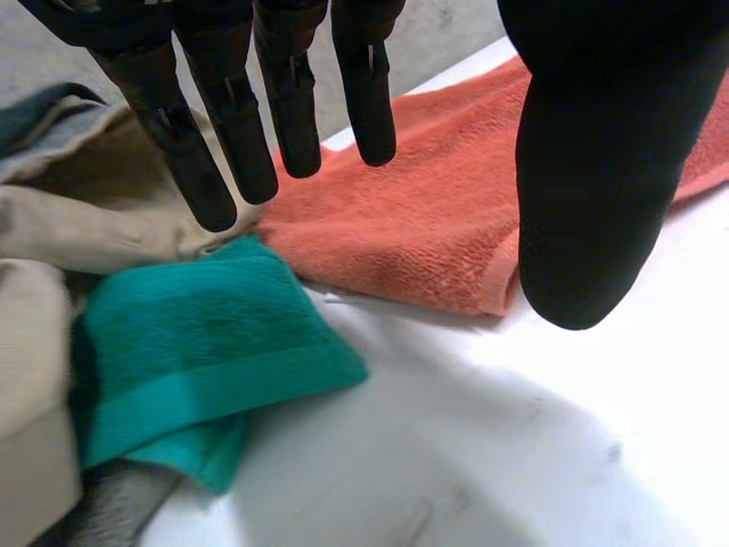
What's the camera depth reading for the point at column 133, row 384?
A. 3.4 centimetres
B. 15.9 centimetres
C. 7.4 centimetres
B
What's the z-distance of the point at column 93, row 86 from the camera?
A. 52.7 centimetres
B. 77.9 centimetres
A
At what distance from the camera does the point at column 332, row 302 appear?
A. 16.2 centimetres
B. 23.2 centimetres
B
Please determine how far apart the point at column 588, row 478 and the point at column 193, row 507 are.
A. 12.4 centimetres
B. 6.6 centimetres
A
